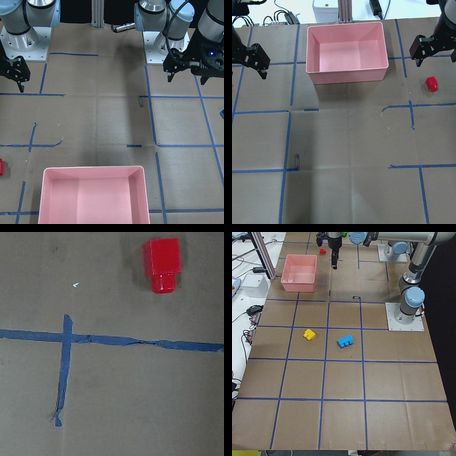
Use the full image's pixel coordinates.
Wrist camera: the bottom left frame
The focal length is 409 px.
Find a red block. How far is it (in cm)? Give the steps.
Position in the image: (162, 263)
Opposite edges: (160, 238), (164, 292)
Size in the image = √((164 − 160)² + (292 − 238)²) = 54 px
Physical size ≈ 5.8 cm
Depth = focal length × physical size / size in the image = 409 × 5.8 / 54 = 43.9 cm
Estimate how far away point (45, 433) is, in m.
0.467
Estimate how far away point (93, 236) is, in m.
0.456
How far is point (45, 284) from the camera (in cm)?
45.7
